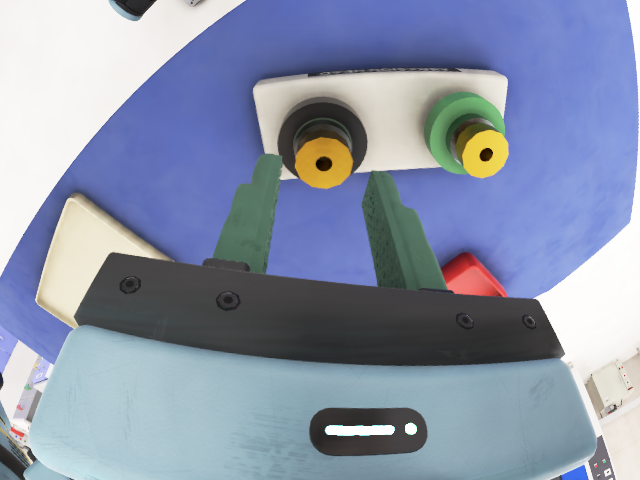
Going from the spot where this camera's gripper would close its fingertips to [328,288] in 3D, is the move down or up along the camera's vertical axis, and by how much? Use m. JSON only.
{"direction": "down", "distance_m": 0.038}

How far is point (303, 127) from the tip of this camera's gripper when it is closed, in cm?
4.3

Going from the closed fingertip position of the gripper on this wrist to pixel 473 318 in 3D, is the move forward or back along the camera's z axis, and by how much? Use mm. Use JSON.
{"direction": "back", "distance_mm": 83}

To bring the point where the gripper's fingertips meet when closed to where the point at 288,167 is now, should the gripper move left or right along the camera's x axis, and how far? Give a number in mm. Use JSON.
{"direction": "left", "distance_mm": 21}

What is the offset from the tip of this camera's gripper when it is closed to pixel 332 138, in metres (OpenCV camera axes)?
(0.004, -0.022, 0.005)

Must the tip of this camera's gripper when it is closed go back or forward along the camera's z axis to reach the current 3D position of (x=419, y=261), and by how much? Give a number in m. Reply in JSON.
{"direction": "back", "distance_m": 0.051}

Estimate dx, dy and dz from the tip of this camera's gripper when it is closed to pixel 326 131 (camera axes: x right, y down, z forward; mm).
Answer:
(2, -28, 12)

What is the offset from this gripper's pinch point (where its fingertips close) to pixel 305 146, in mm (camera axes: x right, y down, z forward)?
(-9, -19, 7)

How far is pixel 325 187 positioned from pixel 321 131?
0.030 metres

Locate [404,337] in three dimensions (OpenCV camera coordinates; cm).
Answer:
(1.6, 1.9, 6.0)

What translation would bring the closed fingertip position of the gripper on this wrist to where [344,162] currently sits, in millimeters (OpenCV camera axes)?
(11, -12, 13)

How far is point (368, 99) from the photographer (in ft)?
0.617

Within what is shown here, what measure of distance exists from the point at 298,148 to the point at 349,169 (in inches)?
1.12

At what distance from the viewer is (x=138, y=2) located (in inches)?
17.61

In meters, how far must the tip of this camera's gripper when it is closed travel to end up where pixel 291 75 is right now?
0.098

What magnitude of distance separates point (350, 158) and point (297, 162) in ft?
0.089

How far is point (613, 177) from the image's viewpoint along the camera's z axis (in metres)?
0.244

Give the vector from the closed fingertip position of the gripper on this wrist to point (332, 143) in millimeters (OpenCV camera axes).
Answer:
(4, -20, 6)

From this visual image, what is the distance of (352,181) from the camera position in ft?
0.832

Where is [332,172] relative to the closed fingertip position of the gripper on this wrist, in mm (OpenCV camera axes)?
(5, -7, 17)
